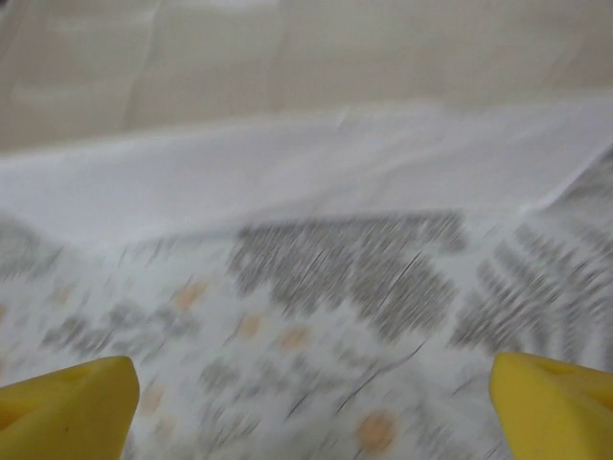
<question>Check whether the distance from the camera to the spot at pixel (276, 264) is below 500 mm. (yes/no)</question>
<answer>yes</answer>
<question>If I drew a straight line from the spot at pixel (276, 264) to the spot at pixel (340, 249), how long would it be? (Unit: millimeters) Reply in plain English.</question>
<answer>A straight line from the spot at pixel (276, 264) to the spot at pixel (340, 249) would be 43 mm long.</answer>
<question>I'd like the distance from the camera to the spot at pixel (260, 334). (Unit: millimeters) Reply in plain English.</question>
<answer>The spot at pixel (260, 334) is at a depth of 227 mm.</answer>
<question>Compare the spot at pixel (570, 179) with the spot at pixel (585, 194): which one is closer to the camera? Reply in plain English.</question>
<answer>Of the spot at pixel (570, 179) and the spot at pixel (585, 194), nearest the camera position is the spot at pixel (570, 179).</answer>
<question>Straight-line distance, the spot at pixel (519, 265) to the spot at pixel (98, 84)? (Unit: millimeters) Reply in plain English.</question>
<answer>A straight line from the spot at pixel (519, 265) to the spot at pixel (98, 84) would be 269 mm long.</answer>
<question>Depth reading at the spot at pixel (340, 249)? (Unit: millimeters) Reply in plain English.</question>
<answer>Relative to the camera, the spot at pixel (340, 249) sits at a depth of 246 mm.</answer>
